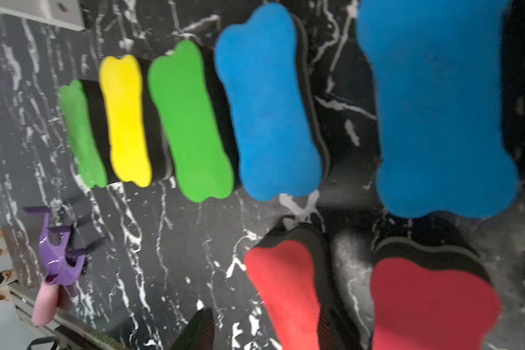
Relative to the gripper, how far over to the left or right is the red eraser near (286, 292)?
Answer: Right: 0.9 cm
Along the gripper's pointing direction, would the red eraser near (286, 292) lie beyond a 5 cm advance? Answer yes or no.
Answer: No
